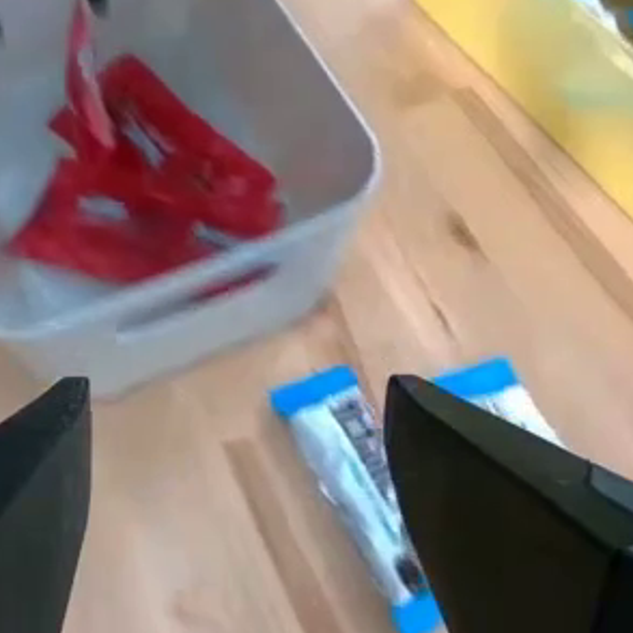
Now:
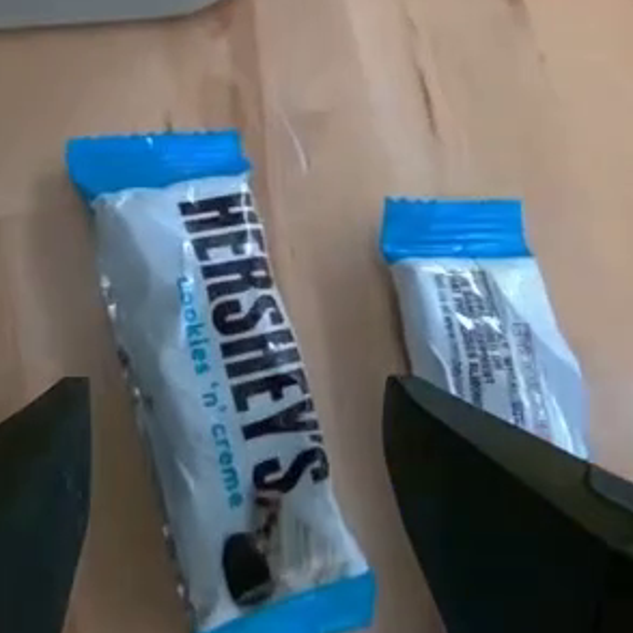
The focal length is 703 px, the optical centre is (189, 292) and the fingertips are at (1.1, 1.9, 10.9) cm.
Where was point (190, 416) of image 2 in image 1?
[362, 506]
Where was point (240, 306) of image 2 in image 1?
[370, 449]
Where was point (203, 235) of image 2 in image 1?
[344, 420]
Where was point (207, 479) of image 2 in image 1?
[378, 533]
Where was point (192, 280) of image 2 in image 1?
[345, 444]
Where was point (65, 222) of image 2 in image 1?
[279, 434]
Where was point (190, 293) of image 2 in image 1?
[346, 450]
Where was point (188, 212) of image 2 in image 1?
[333, 410]
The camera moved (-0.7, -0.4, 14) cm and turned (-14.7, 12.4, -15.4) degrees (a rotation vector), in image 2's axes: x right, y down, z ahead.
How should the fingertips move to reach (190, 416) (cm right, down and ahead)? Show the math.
In image 1: (362, 506)
Lens distortion: small
Corrected for the turn = (362, 506) rotated by (14.7, -12.4, 15.4) degrees = (168, 334)
Parallax in y = 334 - 416 = -82 px
Pixels from centre = 334 - 292 = 42 px
Depth = (focal length * move down - pixels from centre * move ahead) / parallax = (703 * (-0.4) - 42 * 14) / (-82) = (-281.2 - 588) / (-82) = -869.2 / (-82) = 10.6 cm
Right of the camera = (x - centre x) * depth / focal length = (190 - 189) * 10.6 / 703 = 0.0 cm
Down from the camera = (y - centre y) * depth / focal length = (416 - 292) * 10.6 / 703 = 1.9 cm
Offset = (right, down, depth) - fingertips = (0.0, 1.9, 10.6) - (1.1, 1.9, 10.9) = (-1.1, 0.0, -0.3) cm
If I closed now, would that point be between the fingertips? yes
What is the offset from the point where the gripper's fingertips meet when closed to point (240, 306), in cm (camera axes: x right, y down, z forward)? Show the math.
In image 1: (370, 449)
Lens distortion: too large to triangulate
Depth ~ 11.6 cm
Right of the camera = (x - centre x) * depth / focal length = (240 - 189) * 11.6 / 703 = 0.8 cm
Down from the camera = (y - centre y) * depth / focal length = (306 - 292) * 11.6 / 703 = 0.2 cm
Offset = (right, down, depth) - fingertips = (0.8, 0.2, 11.6) - (1.1, 1.9, 10.9) = (-0.3, -1.7, 0.7) cm
If I closed now, would that point be between the fingertips? maybe
